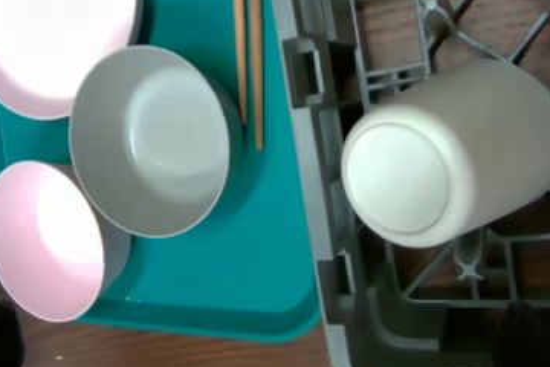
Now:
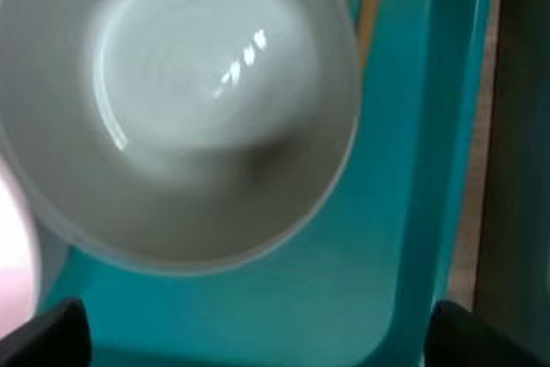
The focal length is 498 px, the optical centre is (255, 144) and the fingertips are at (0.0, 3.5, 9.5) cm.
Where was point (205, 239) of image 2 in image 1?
[175, 220]
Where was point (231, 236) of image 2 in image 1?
[183, 217]
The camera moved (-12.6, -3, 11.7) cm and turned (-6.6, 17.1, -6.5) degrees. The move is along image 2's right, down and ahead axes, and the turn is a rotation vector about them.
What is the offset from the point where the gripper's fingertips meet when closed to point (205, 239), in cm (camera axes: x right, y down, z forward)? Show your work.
Same point in image 1: (175, 220)
Lens distortion: small
With the camera's turn undone = (175, 220) rotated by (6.6, -17.1, 6.5) degrees = (6, 147)
Disparity in x = 6 − 205 = -199 px
Pixels from centre = 6 − 255 = -249 px
Depth = (focal length × move right − pixels from centre × move ahead) ÷ disparity = (498 × (-12.6) − (-249) × 11.7) ÷ (-199) = (-6274.8 − (-2913.3)) ÷ (-199) = -3361.5 ÷ (-199) = 16.9 cm
Right of the camera = (x − centre x) × depth ÷ focal length = (205 − 255) × 16.9 ÷ 498 = -1.7 cm
Down from the camera = (y − centre y) × depth ÷ focal length = (239 − 144) × 16.9 ÷ 498 = 3.2 cm
Offset = (right, down, depth) − fingertips = (-1.7, 3.2, 16.9) − (0.0, 3.5, 9.5) = (-1.7, -0.3, 7.4) cm
Between the fingers? no
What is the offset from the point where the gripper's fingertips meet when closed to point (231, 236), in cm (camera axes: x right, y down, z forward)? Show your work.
Same point in image 1: (183, 217)
Lens distortion: small
With the camera's turn undone = (183, 217) rotated by (6.6, -17.1, 6.5) degrees = (16, 145)
Disparity in x = 16 − 231 = -215 px
Pixels from centre = 16 − 255 = -239 px
Depth = (focal length × move right − pixels from centre × move ahead) ÷ disparity = (498 × (-12.6) − (-239) × 11.7) ÷ (-215) = (-6274.8 − (-2796.3)) ÷ (-215) = -3478.5 ÷ (-215) = 16.2 cm
Right of the camera = (x − centre x) × depth ÷ focal length = (231 − 255) × 16.2 ÷ 498 = -0.8 cm
Down from the camera = (y − centre y) × depth ÷ focal length = (236 − 144) × 16.2 ÷ 498 = 3.0 cm
Offset = (right, down, depth) − fingertips = (-0.8, 3.0, 16.2) − (0.0, 3.5, 9.5) = (-0.8, -0.5, 6.7) cm
Between the fingers? no
